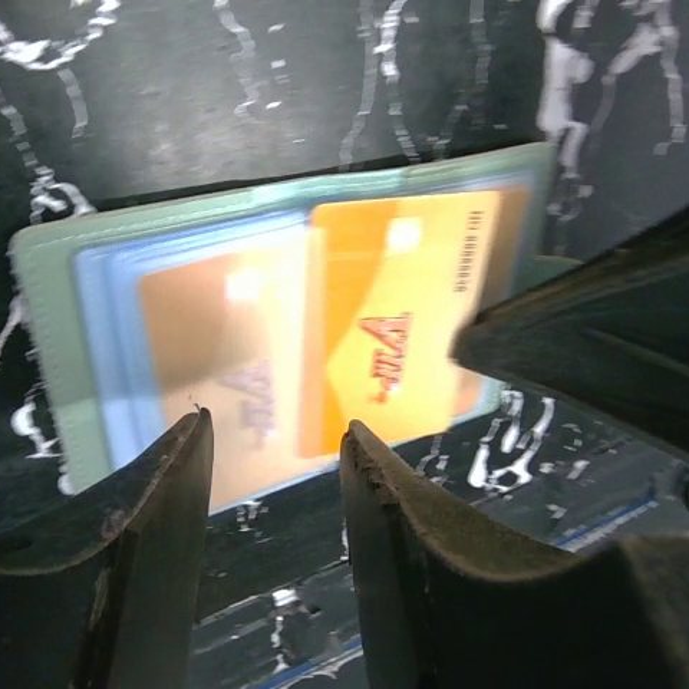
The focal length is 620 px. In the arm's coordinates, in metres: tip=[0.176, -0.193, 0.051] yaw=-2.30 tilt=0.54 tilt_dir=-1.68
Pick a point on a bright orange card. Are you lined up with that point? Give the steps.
Bright orange card: pixel (402, 330)
Where the gripper would land: (224, 360)
Error right in the picture ≈ 0.057 m
Error up in the picture ≈ -0.004 m
Picture right, in the arm's axes = (cos(yaw), sin(yaw)) = (cos(-2.30), sin(-2.30)) = (-0.666, -0.746)
Picture up, in the arm's axes = (-sin(yaw), cos(yaw)) = (0.746, -0.666)
Move = error right × picture right + error up × picture up = 0.057 × (-0.666, -0.746) + (-0.004) × (0.746, -0.666) = (-0.041, -0.040) m
Target = tip + move = (0.176, -0.193) + (-0.041, -0.040) = (0.135, -0.233) m
Length of the move = √((-0.041)² + (-0.040)²) = 0.057 m
Lined up (within 0.02 m)? 0.057 ≥ 0.02, so no
